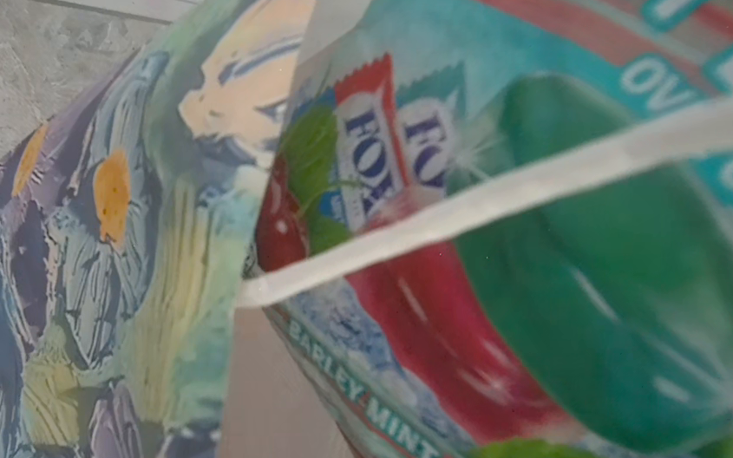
Seen from the camera, the spot at [241, 0] lies at a depth of 106 mm.
Seen from the camera, the spot at [96, 408] lies at a depth of 105 mm.
Seen from the camera, the spot at [165, 95] lies at a depth of 104 mm.
Seen from the camera, the spot at [139, 36] lies at a depth of 425 mm.
Seen from the camera, the spot at [77, 450] lies at a depth of 110 mm.
Seen from the camera, the spot at [665, 120] lies at a depth of 85 mm.
